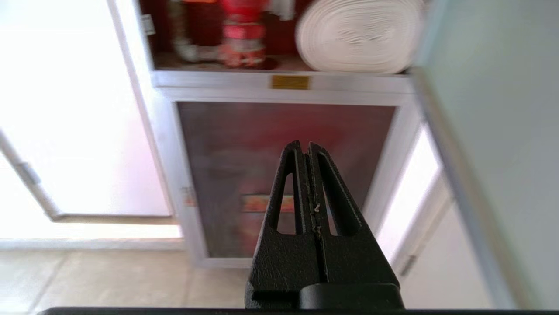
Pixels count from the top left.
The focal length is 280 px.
(1) Guess how far the surface at column 162, row 108 is from the lens. Use cm.
Solution: Approximately 70.9 centimetres
(2) The surface at column 78, row 193 and the surface at column 171, row 108: which of them is farther from the lens?
Solution: The surface at column 78, row 193
(3) What's the camera's distance to the surface at column 37, row 143? Use cm.
Solution: Approximately 102.4 centimetres
(4) From the camera's point of view, which is nearer: the surface at column 350, row 68 or the surface at column 143, row 168?
Solution: The surface at column 350, row 68
